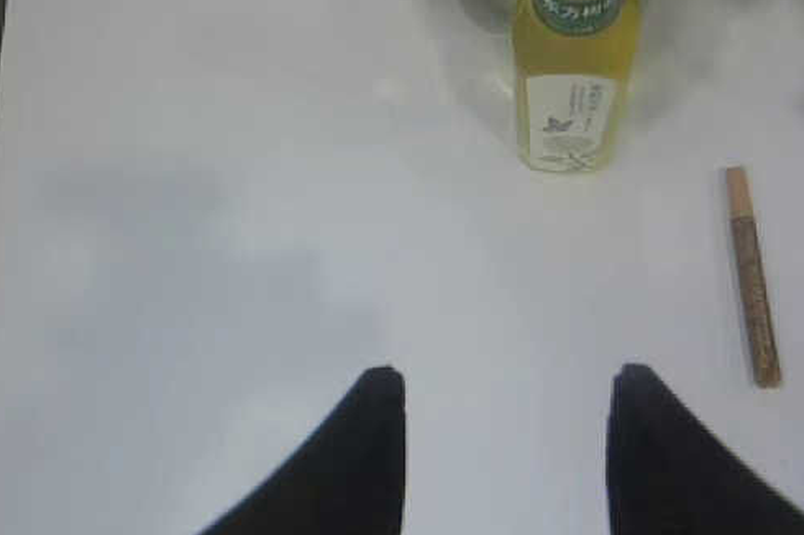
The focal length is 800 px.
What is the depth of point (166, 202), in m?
0.504
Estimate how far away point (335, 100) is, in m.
0.523
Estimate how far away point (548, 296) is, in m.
0.471
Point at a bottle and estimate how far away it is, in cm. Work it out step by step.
Pixel: (576, 27)
Opposite edges: (514, 22), (639, 22)
Span in the image = 639 − 514 = 125 px
True span ≈ 5.8 cm
Depth = focal length × true span / span in the image = 800 × 5.8 / 125 = 37.1 cm
